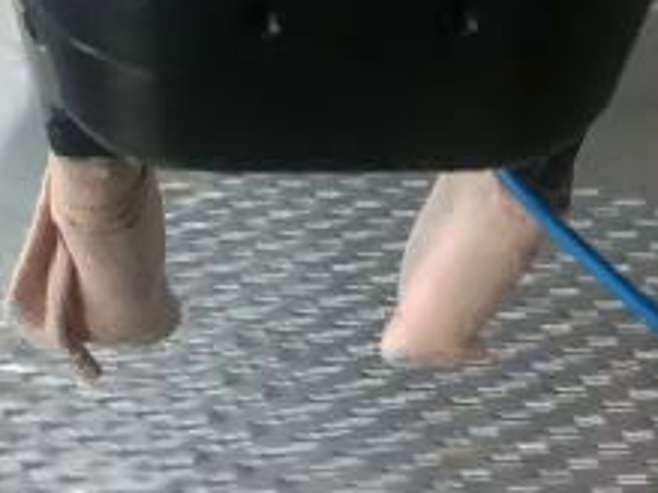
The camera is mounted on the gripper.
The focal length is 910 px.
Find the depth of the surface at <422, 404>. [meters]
0.413
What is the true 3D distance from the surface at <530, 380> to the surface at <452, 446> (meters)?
0.048
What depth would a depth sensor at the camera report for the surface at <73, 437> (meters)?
0.404
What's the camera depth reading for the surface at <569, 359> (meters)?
0.425
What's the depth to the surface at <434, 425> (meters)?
0.408
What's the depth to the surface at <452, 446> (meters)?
0.402
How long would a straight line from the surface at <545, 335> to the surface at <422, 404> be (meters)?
0.067
